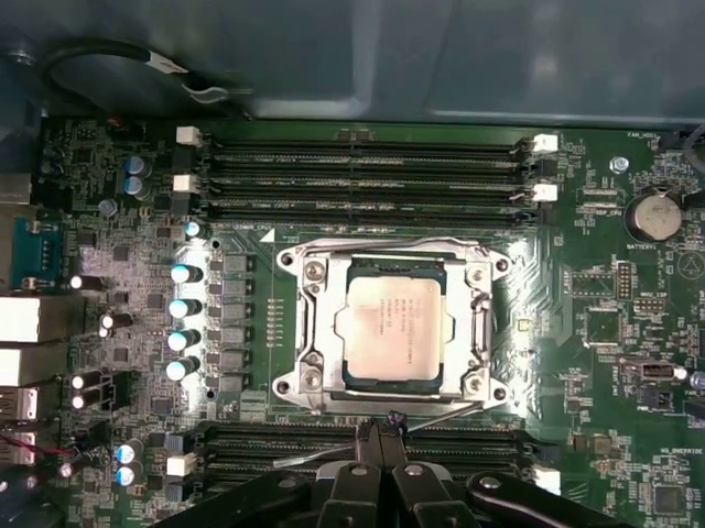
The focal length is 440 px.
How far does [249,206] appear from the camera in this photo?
0.195 m

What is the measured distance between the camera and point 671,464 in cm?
19.0

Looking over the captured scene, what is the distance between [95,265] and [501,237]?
0.183 m

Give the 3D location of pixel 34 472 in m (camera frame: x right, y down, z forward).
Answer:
(-0.133, 0.085, 0.182)

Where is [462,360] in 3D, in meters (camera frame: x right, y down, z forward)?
(0.047, 0.038, 0.185)

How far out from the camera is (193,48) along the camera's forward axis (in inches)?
5.86

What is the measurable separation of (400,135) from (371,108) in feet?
0.060

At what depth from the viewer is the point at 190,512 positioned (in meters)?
0.087

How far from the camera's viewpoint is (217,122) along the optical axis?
0.647 ft

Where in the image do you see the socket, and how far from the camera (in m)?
(299, 329), 0.190 m

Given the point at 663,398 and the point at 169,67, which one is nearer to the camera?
the point at 169,67

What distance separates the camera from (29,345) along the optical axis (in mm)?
171

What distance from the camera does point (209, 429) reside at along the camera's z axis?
18.5cm

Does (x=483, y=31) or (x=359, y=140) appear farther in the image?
(x=359, y=140)

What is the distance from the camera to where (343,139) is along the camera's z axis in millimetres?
196

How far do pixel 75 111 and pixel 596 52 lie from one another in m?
0.209

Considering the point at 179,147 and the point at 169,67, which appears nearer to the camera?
the point at 169,67
